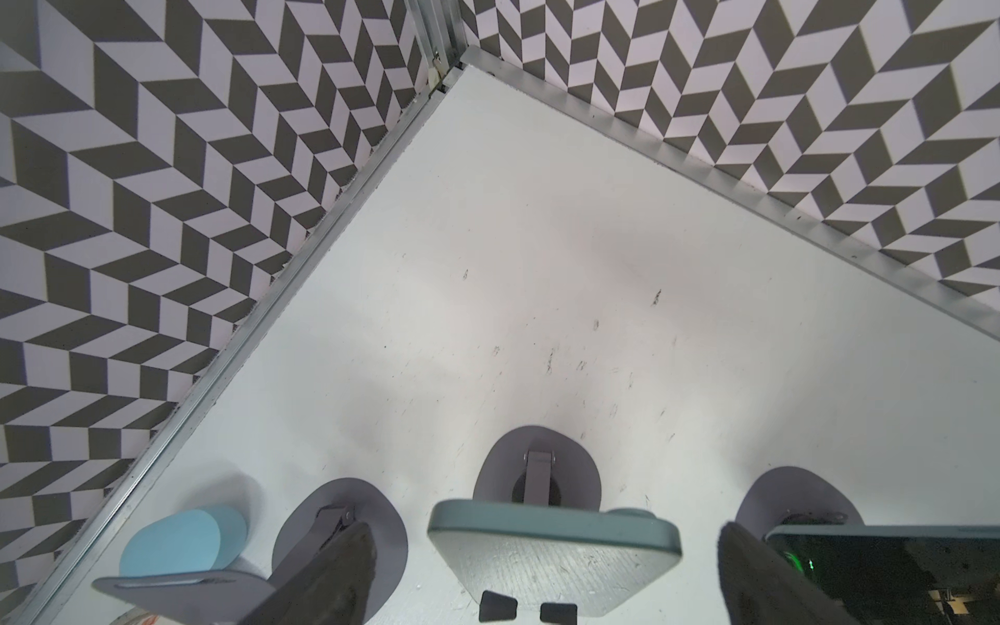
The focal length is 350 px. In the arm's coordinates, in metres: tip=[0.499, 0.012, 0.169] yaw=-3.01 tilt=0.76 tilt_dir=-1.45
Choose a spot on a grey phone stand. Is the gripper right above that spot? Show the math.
Grey phone stand: pixel (537, 475)
Where the gripper would land: (533, 542)
Error right in the image ≈ 0.005 m
Error up in the image ≈ 0.008 m
Image right, in the arm's axes = (cos(yaw), sin(yaw)) = (cos(-3.01), sin(-3.01)) = (-0.991, -0.131)
Image up, in the arm's axes = (-sin(yaw), cos(yaw)) = (0.131, -0.991)
Move = error right * image right + error up * image up = 0.005 * (-0.991, -0.131) + 0.008 * (0.131, -0.991) = (-0.004, -0.009) m
New position = tip + move = (0.499, 0.012) + (-0.004, -0.009) = (0.495, 0.003) m
Distance to move = sqrt((-0.004)^2 + (-0.009)^2) = 0.010 m
Lined up (within 0.02 m)? 0.010 < 0.02, so yes
